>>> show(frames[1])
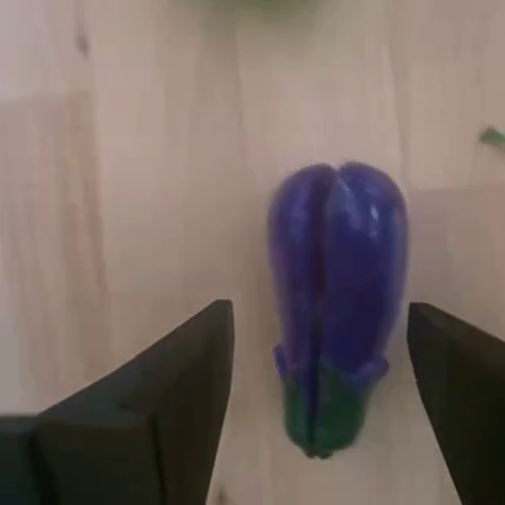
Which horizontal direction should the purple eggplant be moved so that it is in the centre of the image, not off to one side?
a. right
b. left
b

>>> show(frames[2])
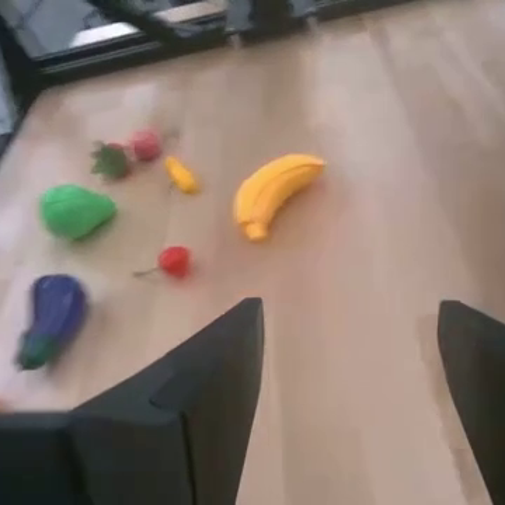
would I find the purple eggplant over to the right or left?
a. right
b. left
b

